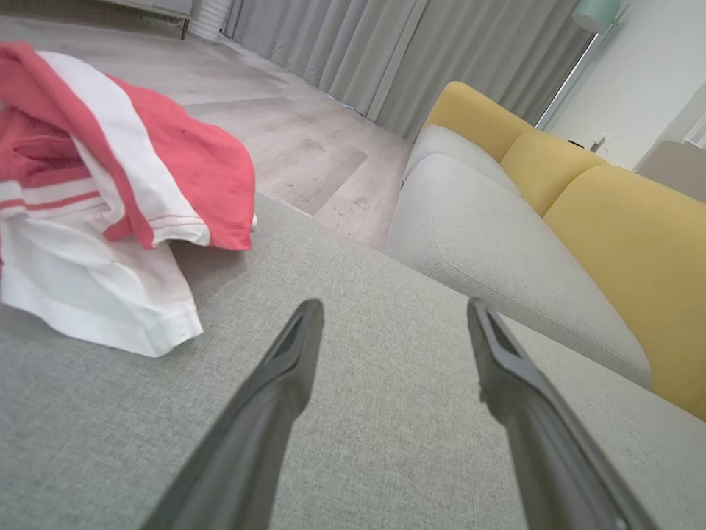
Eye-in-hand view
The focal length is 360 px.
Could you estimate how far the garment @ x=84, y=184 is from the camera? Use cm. Approximately 22.4 cm
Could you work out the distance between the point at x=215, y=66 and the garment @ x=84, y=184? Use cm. Approximately 259.6 cm
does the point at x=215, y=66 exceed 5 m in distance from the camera No
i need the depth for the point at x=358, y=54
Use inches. Approximately 130.9 in
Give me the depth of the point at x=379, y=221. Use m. Approximately 1.547 m
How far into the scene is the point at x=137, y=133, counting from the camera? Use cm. Approximately 23.8 cm
